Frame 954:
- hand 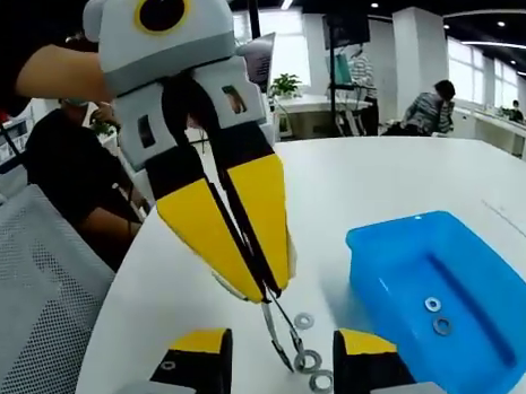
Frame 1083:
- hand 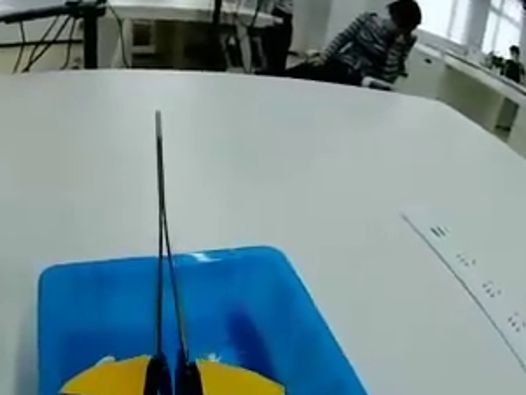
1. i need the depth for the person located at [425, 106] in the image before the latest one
64.7 inches
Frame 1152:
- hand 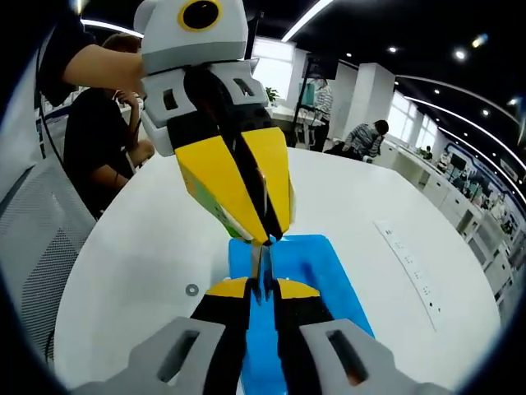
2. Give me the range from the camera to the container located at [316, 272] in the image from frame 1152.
8.2 inches
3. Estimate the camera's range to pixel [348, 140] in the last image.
77.6 inches
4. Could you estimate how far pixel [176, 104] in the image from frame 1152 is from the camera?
2.9 inches
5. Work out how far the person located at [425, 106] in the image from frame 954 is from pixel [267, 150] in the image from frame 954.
88.4 inches
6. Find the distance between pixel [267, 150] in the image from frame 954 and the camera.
3.7 inches
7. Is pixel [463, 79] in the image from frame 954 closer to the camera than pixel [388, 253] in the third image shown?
no
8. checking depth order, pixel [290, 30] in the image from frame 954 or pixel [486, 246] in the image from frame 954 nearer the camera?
pixel [486, 246] in the image from frame 954
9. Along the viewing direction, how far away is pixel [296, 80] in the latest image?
137.6 inches
